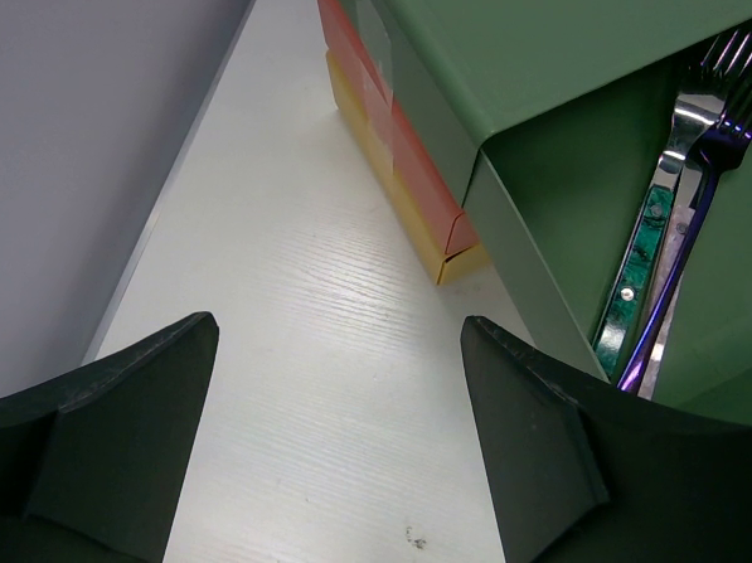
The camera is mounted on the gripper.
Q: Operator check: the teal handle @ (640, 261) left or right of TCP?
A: right
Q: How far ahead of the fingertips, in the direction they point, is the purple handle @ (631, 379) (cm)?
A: about 2.2 centimetres
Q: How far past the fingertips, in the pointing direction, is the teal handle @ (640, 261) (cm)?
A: about 7.3 centimetres
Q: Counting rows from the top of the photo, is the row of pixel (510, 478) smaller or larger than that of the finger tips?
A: larger
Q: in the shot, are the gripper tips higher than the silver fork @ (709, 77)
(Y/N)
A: N
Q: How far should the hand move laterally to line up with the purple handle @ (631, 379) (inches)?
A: right: 5.2 inches
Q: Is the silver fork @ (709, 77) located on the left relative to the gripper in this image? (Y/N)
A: N
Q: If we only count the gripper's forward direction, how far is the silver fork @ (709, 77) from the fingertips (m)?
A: about 0.150 metres
